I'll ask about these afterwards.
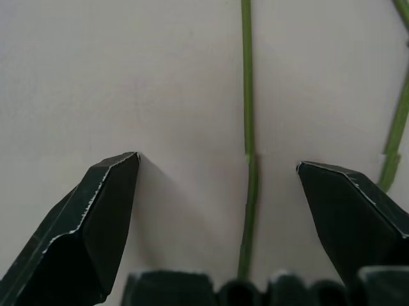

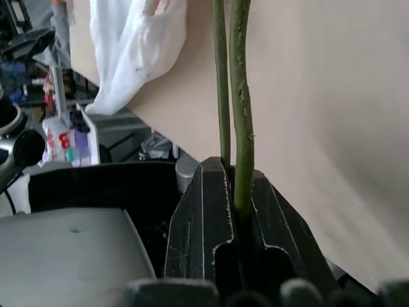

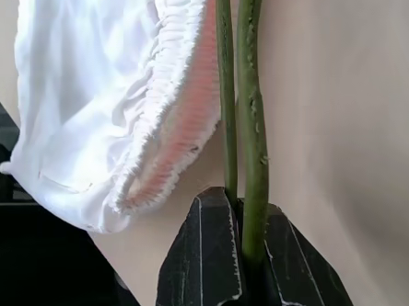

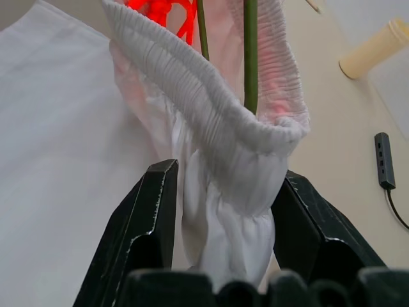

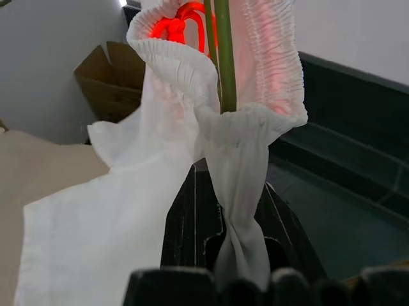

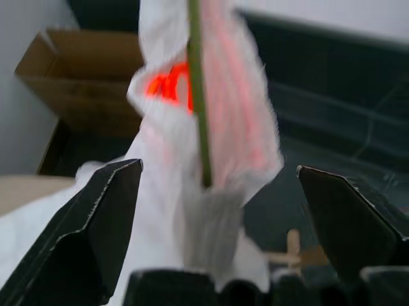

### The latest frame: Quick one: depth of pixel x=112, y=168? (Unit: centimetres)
8.4 centimeters

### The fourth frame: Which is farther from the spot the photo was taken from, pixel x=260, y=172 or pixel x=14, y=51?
pixel x=14, y=51

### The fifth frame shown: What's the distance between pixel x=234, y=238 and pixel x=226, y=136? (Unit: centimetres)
2.5 centimeters

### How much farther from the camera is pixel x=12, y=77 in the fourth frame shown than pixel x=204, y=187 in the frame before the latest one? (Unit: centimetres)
13.9 centimeters

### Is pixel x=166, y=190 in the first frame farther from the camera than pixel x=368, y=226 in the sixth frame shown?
yes

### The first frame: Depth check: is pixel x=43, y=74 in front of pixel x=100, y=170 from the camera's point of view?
no

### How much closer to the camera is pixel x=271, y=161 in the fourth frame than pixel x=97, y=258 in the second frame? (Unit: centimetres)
23.4 centimeters

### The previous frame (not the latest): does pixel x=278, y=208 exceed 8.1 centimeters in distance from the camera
no

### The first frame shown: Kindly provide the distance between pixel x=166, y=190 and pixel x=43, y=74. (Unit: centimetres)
7.2 centimeters

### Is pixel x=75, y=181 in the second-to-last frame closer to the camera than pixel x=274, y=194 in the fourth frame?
no

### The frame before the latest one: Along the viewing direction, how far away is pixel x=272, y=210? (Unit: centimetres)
6.4 centimeters

